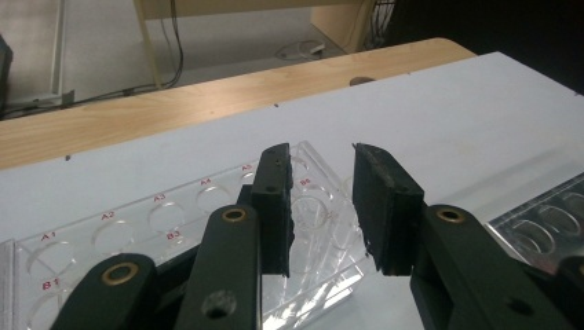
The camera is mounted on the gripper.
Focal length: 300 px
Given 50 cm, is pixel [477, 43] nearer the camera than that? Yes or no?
No.
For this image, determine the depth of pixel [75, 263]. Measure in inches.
5.0 in.
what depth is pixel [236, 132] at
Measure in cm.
29.4 cm.
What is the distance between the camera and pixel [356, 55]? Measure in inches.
18.5 in.
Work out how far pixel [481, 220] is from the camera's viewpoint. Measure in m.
0.247 m.
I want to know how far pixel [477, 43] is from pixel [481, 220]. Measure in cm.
105.1 cm.
